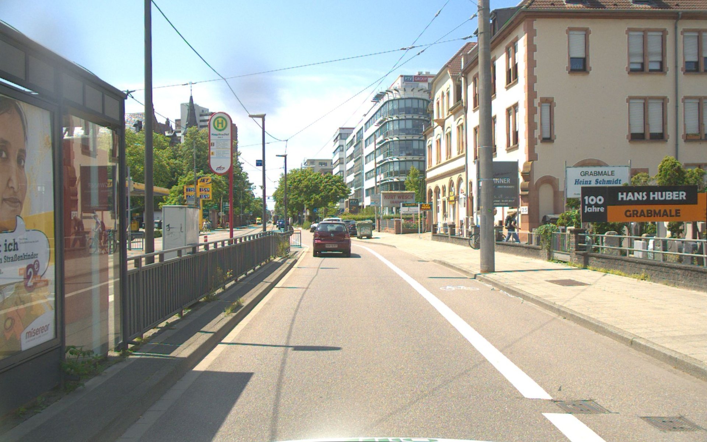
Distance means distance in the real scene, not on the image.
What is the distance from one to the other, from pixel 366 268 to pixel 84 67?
1378 centimetres

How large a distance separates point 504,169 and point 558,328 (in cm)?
2247

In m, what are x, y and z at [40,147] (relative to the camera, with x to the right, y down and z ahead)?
(-2.40, -0.51, 4.48)

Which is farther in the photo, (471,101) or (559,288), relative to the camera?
(471,101)

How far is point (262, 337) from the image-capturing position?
7.80 m

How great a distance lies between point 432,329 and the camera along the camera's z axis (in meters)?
8.51

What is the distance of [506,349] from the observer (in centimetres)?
732

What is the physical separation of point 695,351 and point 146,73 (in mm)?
7192

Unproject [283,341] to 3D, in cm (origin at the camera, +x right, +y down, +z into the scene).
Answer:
(-97, 152, 761)

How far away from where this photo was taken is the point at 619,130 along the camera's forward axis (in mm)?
30582

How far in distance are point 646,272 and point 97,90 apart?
11.9m

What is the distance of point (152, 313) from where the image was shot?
277 inches

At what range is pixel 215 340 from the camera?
731 centimetres

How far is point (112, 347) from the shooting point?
5905 mm

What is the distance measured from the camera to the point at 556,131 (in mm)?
30296

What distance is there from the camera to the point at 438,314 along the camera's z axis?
9.93 m

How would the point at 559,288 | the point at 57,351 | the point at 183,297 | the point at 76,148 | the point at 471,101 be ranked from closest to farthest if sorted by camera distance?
1. the point at 57,351
2. the point at 76,148
3. the point at 183,297
4. the point at 559,288
5. the point at 471,101

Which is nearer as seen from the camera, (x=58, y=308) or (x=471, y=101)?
(x=58, y=308)

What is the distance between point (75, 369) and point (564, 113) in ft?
96.0

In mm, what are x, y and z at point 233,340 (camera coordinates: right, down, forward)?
(-1622, 1513, 7683)

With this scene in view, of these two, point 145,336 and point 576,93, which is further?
point 576,93

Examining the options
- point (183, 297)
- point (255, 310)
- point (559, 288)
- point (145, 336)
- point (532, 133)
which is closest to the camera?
point (145, 336)

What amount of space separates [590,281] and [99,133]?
11.2 m
